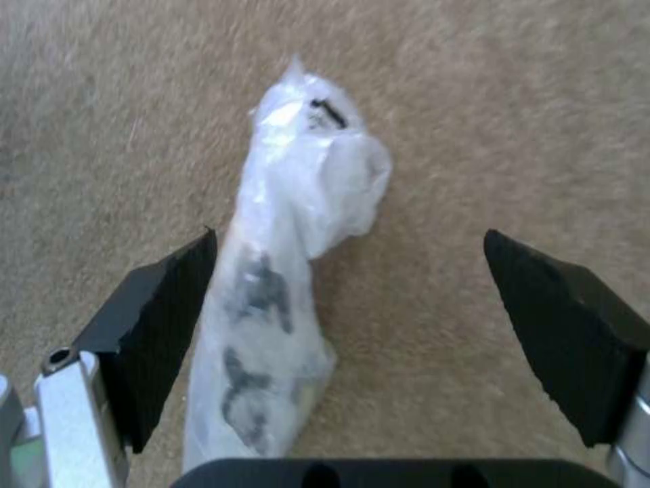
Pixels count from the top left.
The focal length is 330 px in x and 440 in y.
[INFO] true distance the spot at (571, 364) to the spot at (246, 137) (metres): 0.170
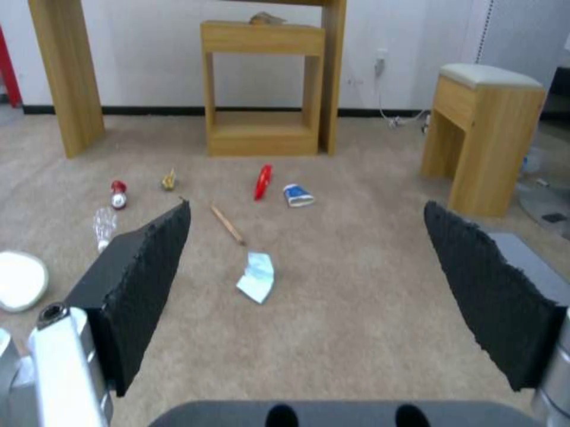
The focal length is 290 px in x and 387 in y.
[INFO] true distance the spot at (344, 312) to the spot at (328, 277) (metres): 0.115
